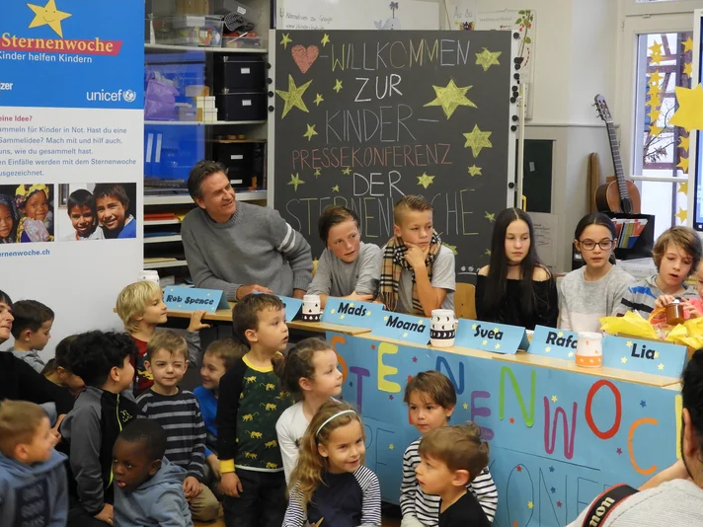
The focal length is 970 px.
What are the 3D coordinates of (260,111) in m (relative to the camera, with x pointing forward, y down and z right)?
(5.85, -0.92, -0.55)

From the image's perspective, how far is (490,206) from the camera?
5238mm

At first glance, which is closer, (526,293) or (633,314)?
(633,314)

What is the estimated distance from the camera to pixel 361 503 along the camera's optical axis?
2.84 meters

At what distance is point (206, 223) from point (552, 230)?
8.50 ft

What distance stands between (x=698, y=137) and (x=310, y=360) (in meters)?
2.74

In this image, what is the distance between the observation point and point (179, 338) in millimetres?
3289

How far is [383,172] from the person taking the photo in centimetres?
542

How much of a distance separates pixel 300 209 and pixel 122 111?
1546mm

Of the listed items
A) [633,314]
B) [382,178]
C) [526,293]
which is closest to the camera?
[633,314]

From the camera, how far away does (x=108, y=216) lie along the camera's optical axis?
165 inches

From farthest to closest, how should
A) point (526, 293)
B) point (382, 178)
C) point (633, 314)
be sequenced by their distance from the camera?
point (382, 178), point (526, 293), point (633, 314)

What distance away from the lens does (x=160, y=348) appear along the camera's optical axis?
3.23 meters

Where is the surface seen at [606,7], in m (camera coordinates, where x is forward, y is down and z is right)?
(6.13, -1.64, 1.63)

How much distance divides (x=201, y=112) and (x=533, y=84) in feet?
7.05

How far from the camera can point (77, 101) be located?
161 inches

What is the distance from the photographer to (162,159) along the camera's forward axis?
224 inches

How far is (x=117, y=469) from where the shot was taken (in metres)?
2.72

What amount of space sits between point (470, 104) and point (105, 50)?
2015 mm

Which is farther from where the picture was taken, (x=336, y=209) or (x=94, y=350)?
(x=336, y=209)

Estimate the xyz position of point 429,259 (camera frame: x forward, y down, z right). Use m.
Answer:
(3.69, -0.02, 0.30)

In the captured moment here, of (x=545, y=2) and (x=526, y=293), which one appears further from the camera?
(x=545, y=2)

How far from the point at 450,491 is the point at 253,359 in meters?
1.00
